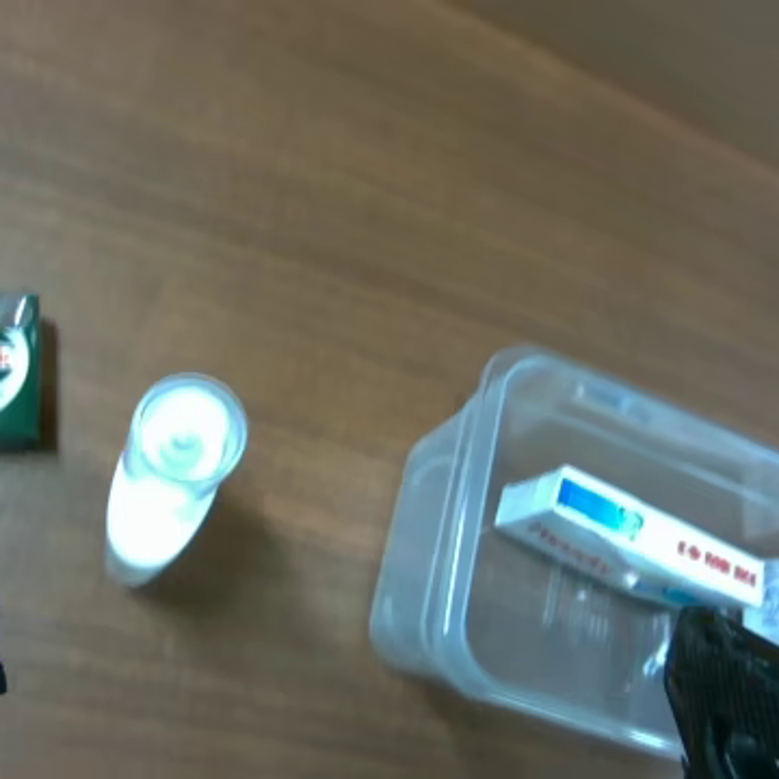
To place the container at <494, 624> at the white bottle, the robot would have to move it horizontally to the left in the image.
toward the container at <494, 624>, the camera-relative depth direction for the white bottle: farther
Vertical direction in the photo, the container at <494, 624> to the white bottle: up.
